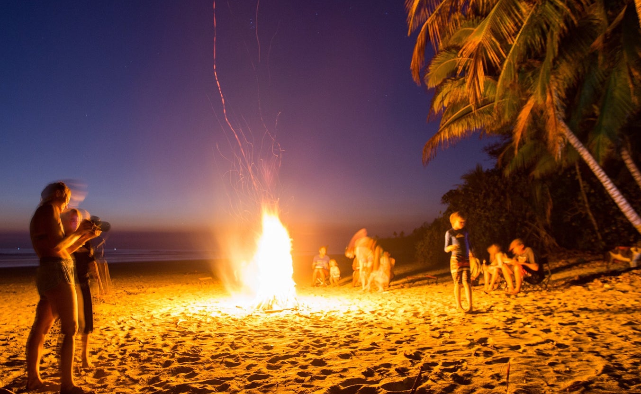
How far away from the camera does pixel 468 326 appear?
5980mm

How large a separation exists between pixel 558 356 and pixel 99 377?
488cm

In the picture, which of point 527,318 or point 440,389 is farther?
point 527,318

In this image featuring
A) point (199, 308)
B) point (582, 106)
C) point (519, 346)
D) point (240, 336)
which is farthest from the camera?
point (582, 106)

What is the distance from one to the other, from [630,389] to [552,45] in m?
8.56

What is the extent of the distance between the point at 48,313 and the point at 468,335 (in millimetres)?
5027

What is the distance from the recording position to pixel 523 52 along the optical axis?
9.85 m

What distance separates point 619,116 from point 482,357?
9.90 m

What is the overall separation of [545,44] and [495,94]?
174cm

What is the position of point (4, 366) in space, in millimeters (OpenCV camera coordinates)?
(-3713, 1994, 4030)

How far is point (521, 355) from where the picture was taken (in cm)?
447

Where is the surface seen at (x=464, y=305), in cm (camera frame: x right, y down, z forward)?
(261, 205, 759)

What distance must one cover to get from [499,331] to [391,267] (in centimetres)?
582

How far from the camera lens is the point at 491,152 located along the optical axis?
1921 cm

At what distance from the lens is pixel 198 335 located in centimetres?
581

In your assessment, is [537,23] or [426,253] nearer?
[537,23]

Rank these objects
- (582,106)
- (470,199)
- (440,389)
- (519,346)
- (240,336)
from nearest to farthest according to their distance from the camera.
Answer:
(440,389) → (519,346) → (240,336) → (582,106) → (470,199)

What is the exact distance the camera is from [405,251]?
23.0 metres

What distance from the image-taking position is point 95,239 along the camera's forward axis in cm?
743

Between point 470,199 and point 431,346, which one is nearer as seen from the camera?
point 431,346

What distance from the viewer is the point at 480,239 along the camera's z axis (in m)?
16.1

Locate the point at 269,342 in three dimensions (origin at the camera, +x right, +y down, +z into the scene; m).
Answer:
(-0.77, 2.09, 5.42)

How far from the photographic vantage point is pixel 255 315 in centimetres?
751
